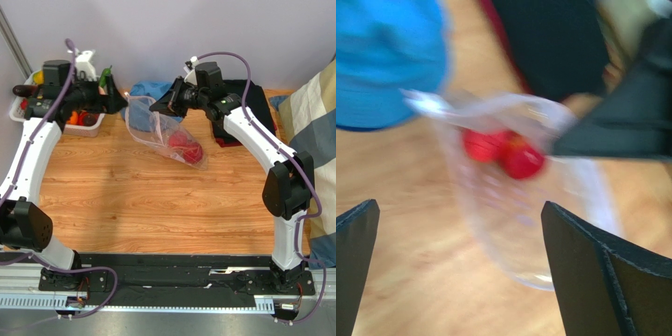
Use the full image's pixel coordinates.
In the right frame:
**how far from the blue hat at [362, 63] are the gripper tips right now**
About 29.8 cm

